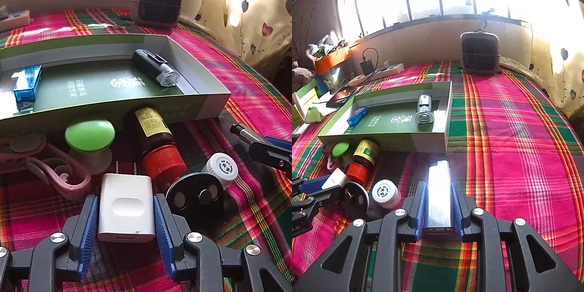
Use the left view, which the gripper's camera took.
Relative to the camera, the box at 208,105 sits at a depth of 190 millimetres.
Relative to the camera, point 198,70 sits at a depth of 226 millimetres.
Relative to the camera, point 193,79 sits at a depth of 239 millimetres.
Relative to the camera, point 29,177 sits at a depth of 124 millimetres.
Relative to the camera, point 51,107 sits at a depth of 169 millimetres.
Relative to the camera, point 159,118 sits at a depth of 146 millimetres.
